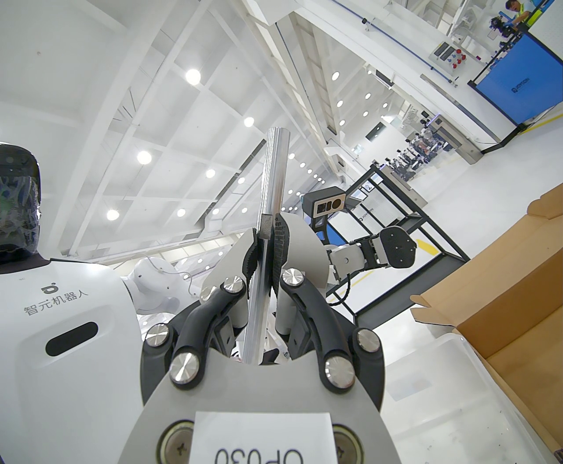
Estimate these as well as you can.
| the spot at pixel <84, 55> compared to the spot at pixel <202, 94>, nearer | The spot at pixel <84, 55>. |
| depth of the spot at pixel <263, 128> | 4.83 m. |
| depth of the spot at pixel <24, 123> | 2.38 m. |
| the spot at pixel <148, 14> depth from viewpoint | 2.18 m. |
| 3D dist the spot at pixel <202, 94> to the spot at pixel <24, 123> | 2.29 m. |
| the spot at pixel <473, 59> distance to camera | 2.43 m. |
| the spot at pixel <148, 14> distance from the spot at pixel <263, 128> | 2.92 m. |
